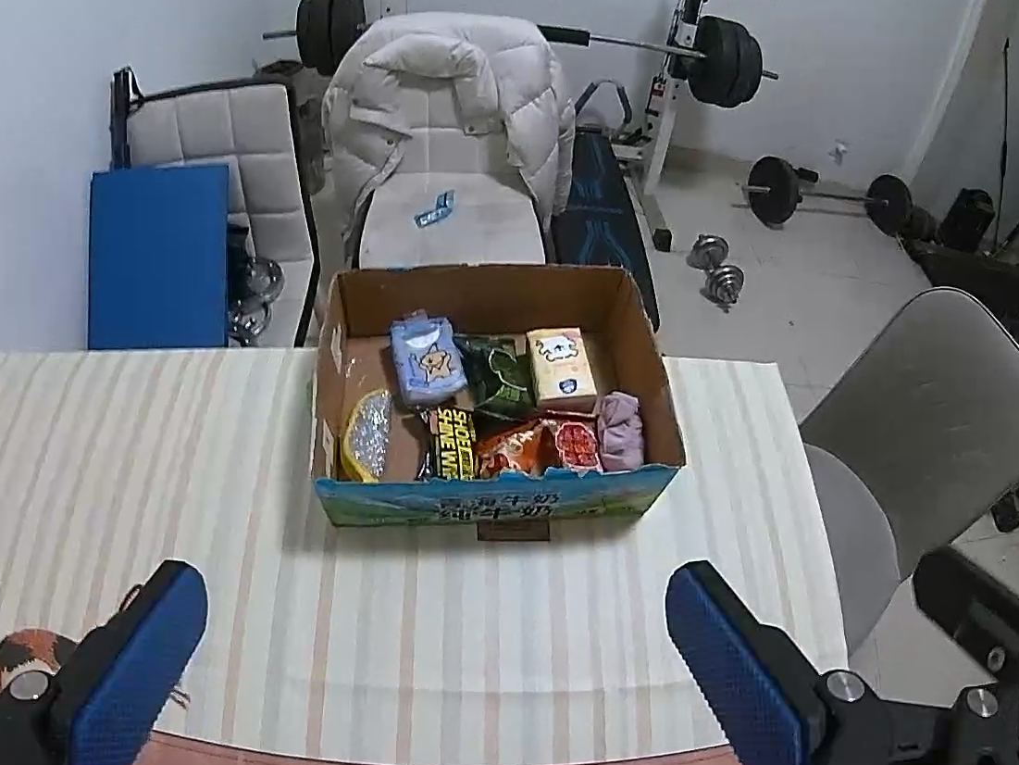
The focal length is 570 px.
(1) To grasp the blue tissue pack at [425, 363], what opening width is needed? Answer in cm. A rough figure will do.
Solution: I'd estimate 8 cm.
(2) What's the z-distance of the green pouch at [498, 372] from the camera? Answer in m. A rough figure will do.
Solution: I'd estimate 0.60 m.
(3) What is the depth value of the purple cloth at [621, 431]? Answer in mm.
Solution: I'd estimate 550 mm.
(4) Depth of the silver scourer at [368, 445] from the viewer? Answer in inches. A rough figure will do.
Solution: The depth is 22 in.
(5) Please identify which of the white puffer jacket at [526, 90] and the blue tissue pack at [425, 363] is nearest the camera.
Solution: The blue tissue pack is nearer.
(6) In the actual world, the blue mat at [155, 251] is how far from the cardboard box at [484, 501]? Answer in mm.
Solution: Estimated: 841 mm.
